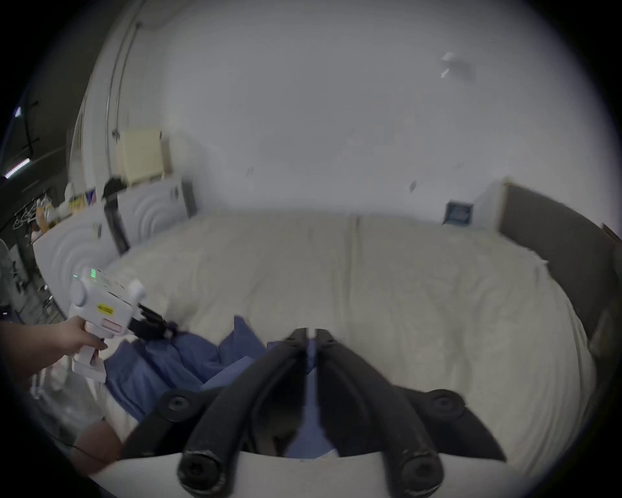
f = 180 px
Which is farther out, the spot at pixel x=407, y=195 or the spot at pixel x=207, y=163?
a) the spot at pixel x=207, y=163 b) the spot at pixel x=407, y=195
a) the spot at pixel x=207, y=163
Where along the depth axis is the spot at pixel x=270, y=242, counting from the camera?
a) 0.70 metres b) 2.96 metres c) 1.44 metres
a) 0.70 metres
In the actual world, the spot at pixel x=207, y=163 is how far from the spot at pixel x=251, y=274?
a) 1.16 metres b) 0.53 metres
a) 1.16 metres
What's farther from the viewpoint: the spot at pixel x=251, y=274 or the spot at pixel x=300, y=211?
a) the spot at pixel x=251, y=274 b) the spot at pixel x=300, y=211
b) the spot at pixel x=300, y=211
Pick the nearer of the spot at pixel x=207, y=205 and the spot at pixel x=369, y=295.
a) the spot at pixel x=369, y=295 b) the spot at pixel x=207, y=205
a) the spot at pixel x=369, y=295
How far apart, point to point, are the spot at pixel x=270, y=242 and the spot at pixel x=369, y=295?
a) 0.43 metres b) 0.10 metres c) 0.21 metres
a) 0.43 metres
